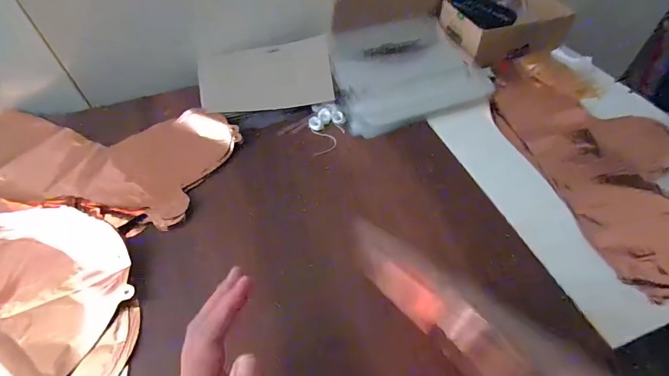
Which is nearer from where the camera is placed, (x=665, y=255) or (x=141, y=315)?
(x=141, y=315)

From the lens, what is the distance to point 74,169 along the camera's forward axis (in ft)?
1.611

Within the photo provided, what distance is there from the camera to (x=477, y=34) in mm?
570

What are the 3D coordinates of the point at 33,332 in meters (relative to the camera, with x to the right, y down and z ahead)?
(-0.291, 0.140, 0.347)

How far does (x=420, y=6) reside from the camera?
0.654m

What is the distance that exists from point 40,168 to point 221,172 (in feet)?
0.811

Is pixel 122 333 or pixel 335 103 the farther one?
pixel 335 103

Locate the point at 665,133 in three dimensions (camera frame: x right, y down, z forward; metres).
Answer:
(0.453, -0.075, 0.490)

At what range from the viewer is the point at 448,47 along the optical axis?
603mm

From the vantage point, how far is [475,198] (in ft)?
1.460

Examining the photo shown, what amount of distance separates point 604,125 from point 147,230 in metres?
0.656

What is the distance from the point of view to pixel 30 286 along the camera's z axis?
1.258 ft

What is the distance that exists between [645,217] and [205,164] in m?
0.609

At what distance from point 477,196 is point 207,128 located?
38.3 centimetres

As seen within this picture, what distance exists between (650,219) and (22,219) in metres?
0.808

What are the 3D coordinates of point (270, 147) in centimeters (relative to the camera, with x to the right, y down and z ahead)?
(-9.2, -5.9, 51.6)

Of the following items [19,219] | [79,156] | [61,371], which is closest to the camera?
[61,371]

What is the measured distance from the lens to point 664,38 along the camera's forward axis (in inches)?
20.43

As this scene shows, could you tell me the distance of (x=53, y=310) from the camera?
1.170 ft

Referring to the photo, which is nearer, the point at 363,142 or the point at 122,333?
the point at 122,333

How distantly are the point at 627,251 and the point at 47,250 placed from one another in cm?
73.8

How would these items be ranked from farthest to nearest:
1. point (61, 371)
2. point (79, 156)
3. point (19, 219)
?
point (79, 156), point (19, 219), point (61, 371)

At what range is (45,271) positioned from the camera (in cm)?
39.0
